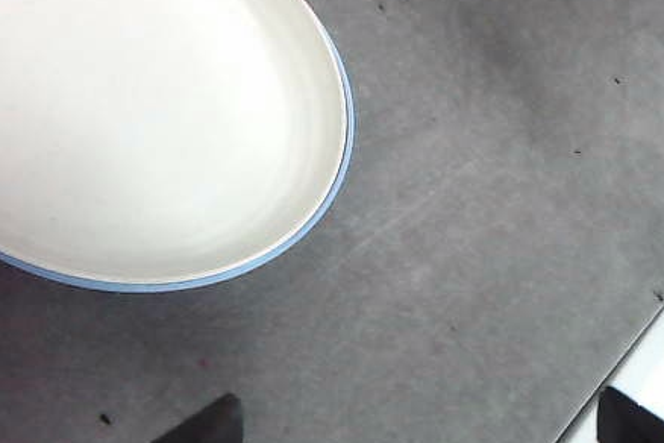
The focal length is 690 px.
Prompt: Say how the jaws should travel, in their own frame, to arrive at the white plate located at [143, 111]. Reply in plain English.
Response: 12.8 centimetres left, 1.8 centimetres up and 21.1 centimetres forward in the hand's frame.

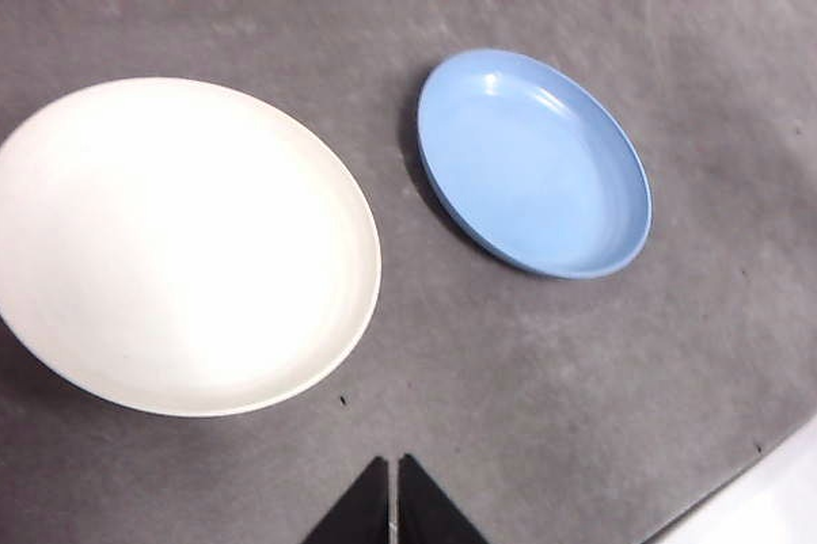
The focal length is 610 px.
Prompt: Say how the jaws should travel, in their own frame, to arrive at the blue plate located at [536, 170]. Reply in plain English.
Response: 10.9 centimetres right, 1.7 centimetres up and 38.5 centimetres forward in the hand's frame.

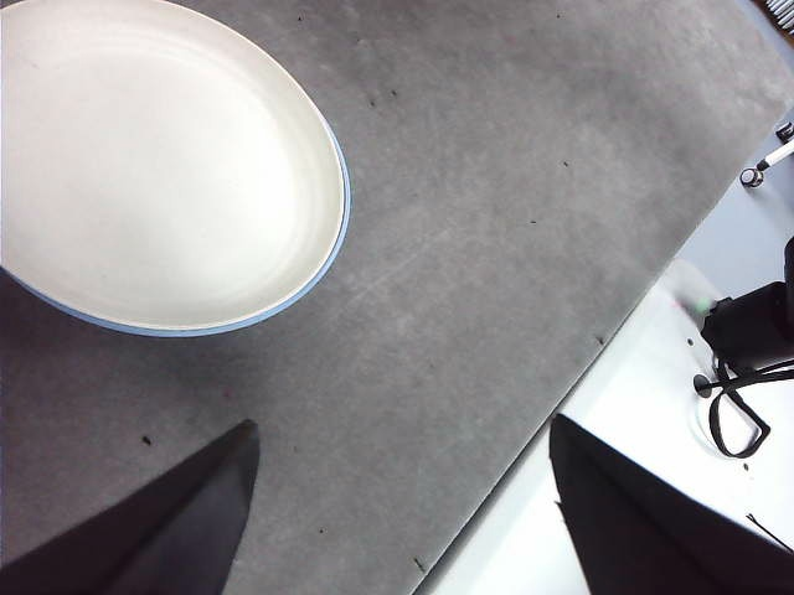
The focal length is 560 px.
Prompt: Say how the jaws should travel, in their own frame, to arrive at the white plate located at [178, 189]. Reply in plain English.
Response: 12.6 centimetres left, 1.9 centimetres up and 20.7 centimetres forward in the hand's frame.

